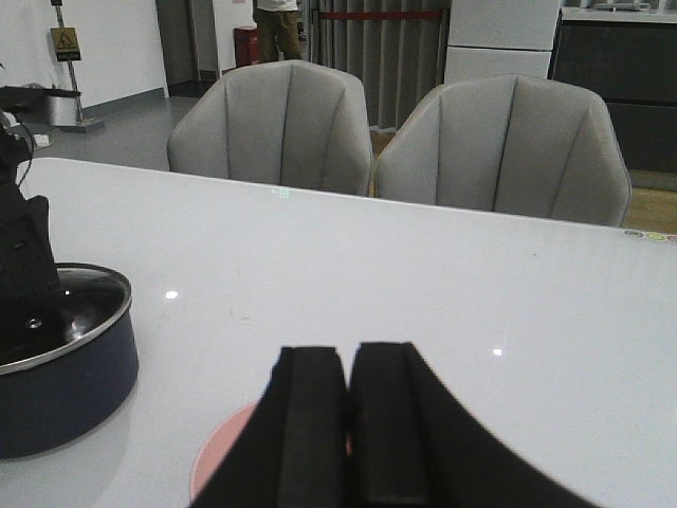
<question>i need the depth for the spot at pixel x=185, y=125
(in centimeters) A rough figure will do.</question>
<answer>115</answer>
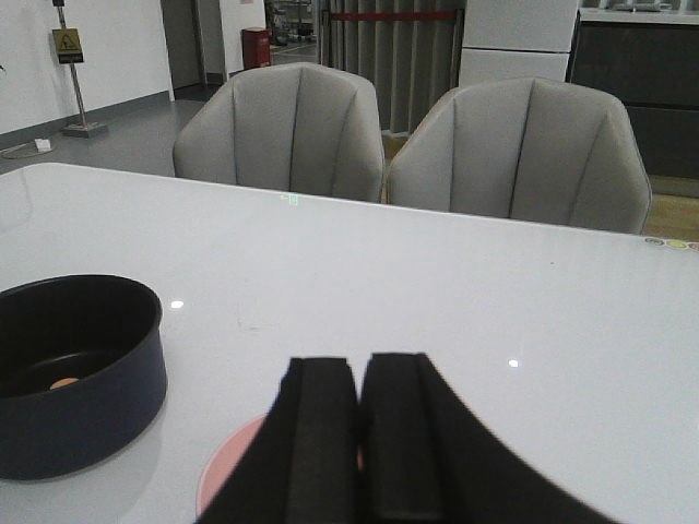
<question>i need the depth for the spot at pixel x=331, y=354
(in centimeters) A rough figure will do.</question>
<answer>54</answer>
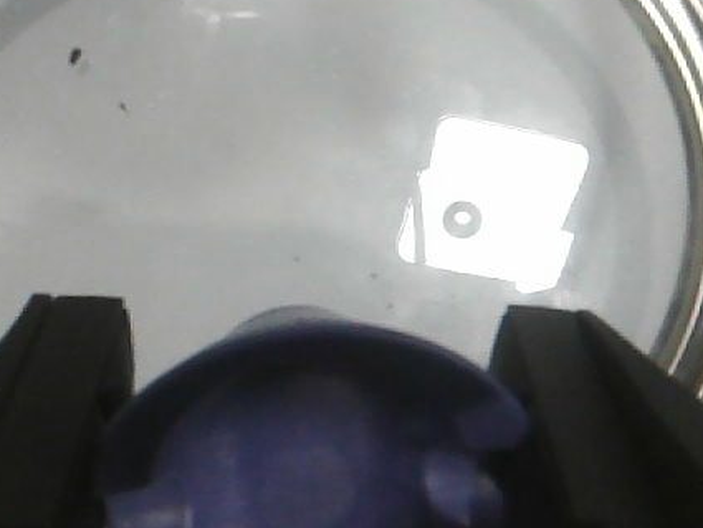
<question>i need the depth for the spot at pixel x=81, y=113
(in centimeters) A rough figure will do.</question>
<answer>15</answer>
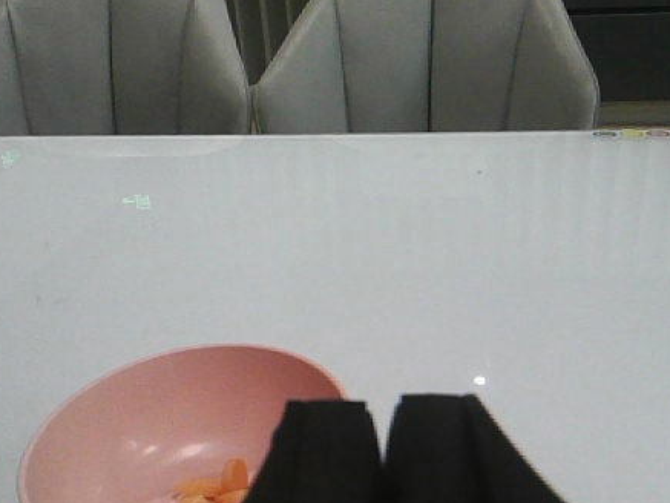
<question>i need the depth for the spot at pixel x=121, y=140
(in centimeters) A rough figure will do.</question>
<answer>90</answer>
